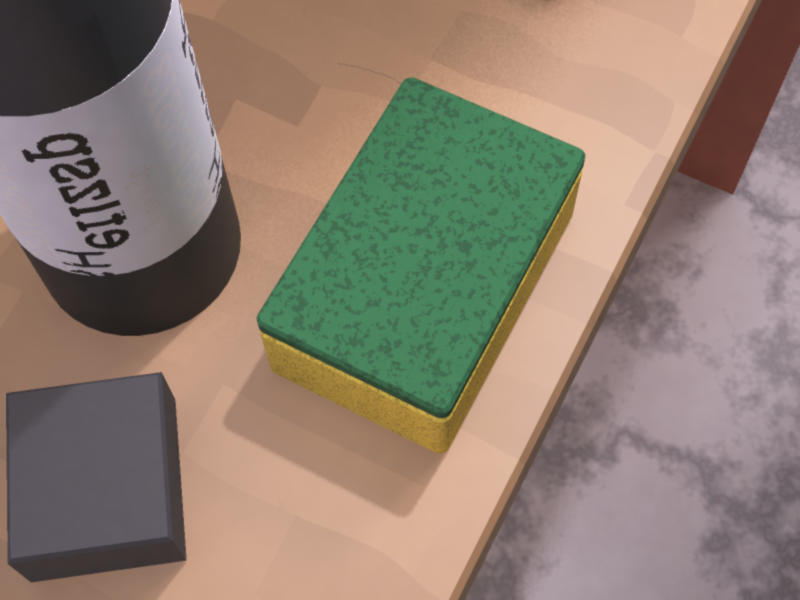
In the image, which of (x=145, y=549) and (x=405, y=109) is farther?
(x=405, y=109)

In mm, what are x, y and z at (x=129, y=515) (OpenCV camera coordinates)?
(-68, 54, 323)

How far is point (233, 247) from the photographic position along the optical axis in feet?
1.216

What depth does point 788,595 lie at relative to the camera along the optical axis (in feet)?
3.928

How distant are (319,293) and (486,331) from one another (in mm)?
45

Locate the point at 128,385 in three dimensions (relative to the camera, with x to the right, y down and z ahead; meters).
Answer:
(-0.072, 0.023, 0.338)

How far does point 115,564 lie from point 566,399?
0.979m

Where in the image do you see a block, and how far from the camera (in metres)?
[93, 478], 0.327 metres

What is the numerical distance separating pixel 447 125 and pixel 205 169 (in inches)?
2.80

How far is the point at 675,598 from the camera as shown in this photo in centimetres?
119.8

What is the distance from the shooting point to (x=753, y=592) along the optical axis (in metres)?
1.199

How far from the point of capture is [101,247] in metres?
0.319

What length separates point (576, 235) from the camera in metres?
0.380

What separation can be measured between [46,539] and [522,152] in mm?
161

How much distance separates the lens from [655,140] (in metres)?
0.394

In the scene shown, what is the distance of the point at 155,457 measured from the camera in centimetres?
32.9

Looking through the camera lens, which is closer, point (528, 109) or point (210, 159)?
point (210, 159)

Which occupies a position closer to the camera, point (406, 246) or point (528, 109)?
point (406, 246)
